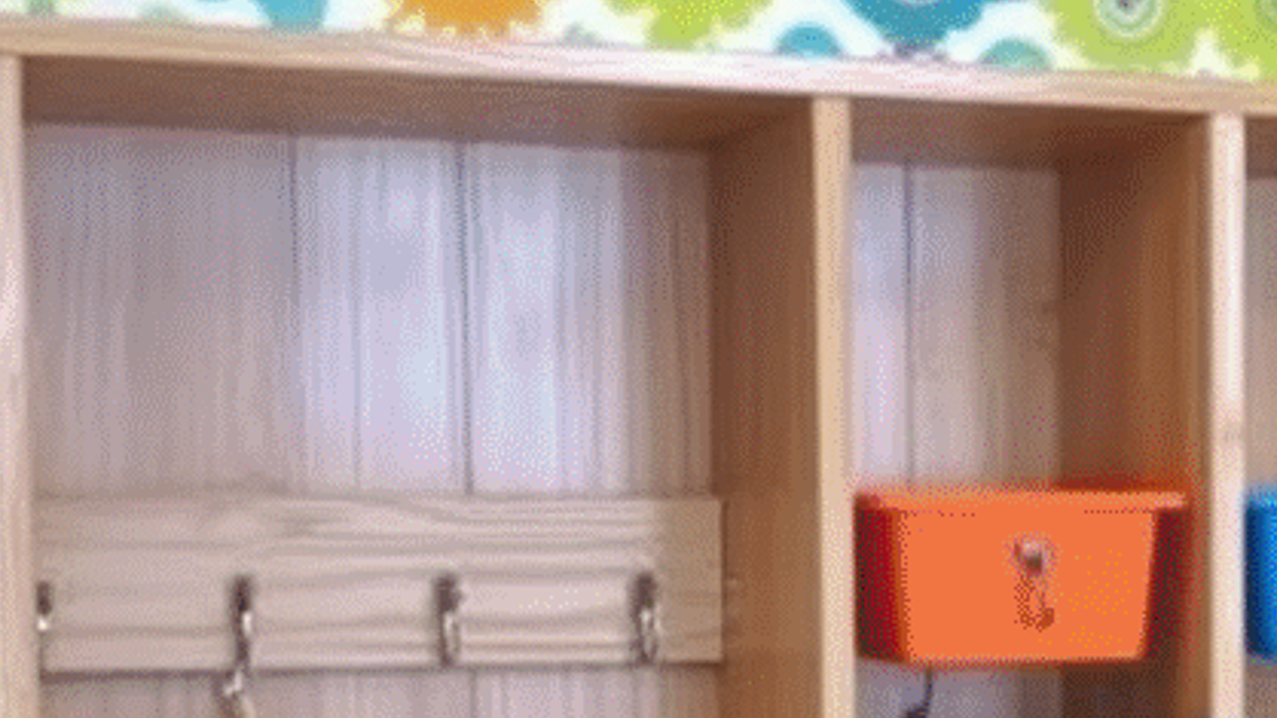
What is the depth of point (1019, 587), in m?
2.750
